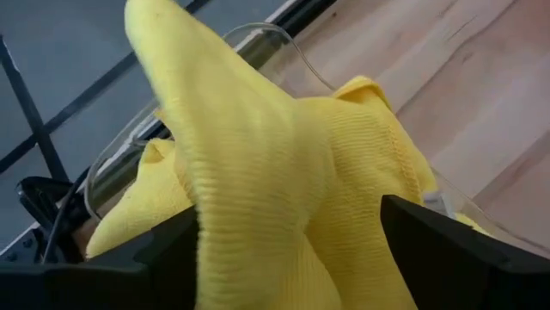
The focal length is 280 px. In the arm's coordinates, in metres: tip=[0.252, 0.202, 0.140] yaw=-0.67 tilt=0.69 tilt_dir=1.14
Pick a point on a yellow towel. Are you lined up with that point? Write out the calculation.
Yellow towel: pixel (284, 172)
Going straight down, the gripper lands at: (303, 206)
Gap right in the picture ≈ -0.004 m
Gap up in the picture ≈ 0.008 m
Picture right, in the arm's axes = (cos(yaw), sin(yaw)) = (cos(-0.67), sin(-0.67)) = (0.784, -0.621)
Picture up, in the arm's axes = (-sin(yaw), cos(yaw)) = (0.621, 0.784)
Move = gap right · picture right + gap up · picture up = -0.004 · (0.784, -0.621) + 0.008 · (0.621, 0.784) = (0.002, 0.009) m
Goal = tip + move = (0.252, 0.202) + (0.002, 0.009) = (0.254, 0.211) m
Distance to move = √(0.002² + 0.009²) = 0.009 m
Lined up (within 0.02 m)? 0.009 < 0.02, so yes
